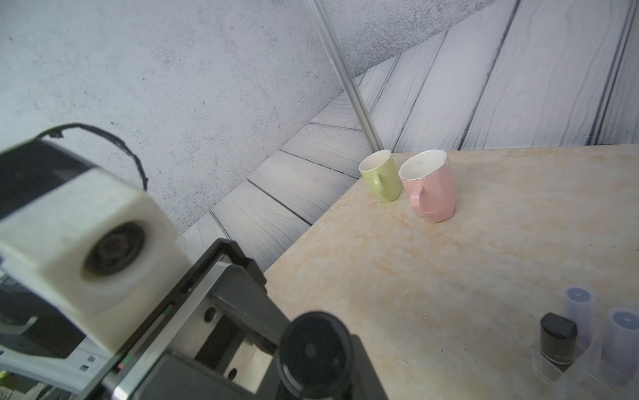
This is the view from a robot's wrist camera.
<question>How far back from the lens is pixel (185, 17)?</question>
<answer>around 50.1 centimeters</answer>
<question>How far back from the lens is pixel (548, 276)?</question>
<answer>around 27.2 centimeters</answer>
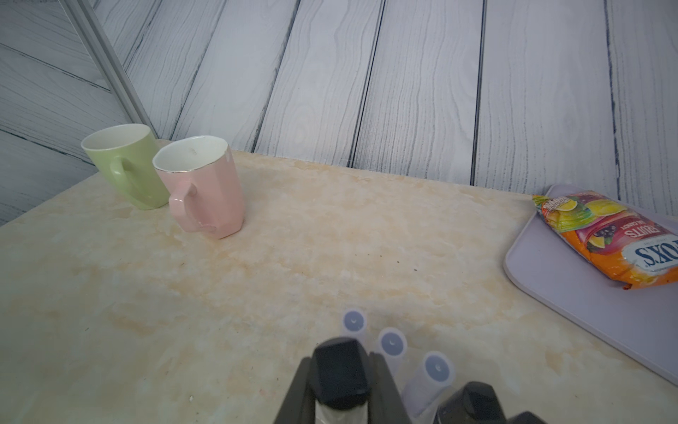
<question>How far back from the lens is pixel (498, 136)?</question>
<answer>around 37.8 centimeters</answer>
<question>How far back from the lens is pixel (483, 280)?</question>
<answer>around 27.9 centimeters</answer>
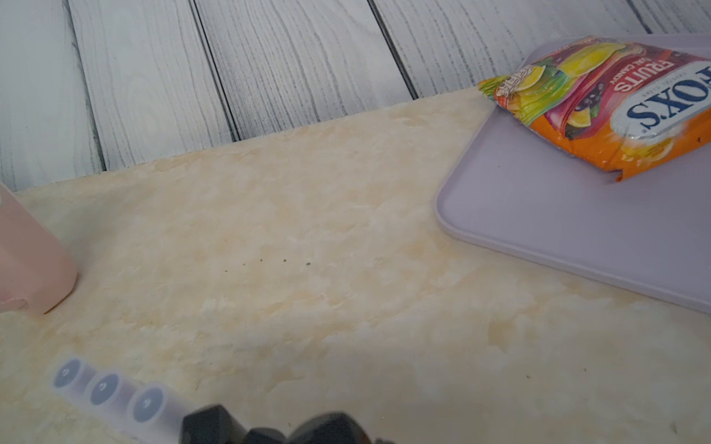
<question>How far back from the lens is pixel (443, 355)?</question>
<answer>around 22.1 centimeters</answer>
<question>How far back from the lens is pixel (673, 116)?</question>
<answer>around 25.1 centimeters</answer>
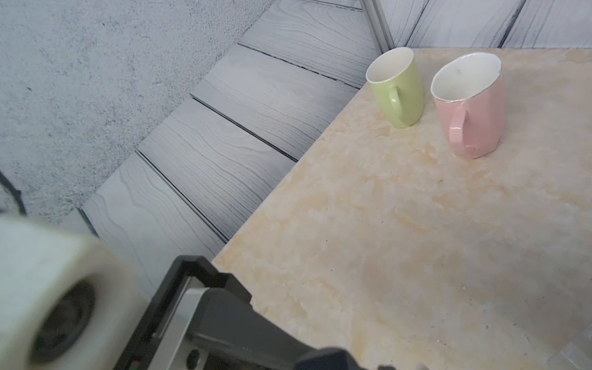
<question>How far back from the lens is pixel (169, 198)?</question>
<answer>around 57.9 centimeters</answer>
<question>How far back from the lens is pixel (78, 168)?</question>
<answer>around 51.2 centimeters</answer>
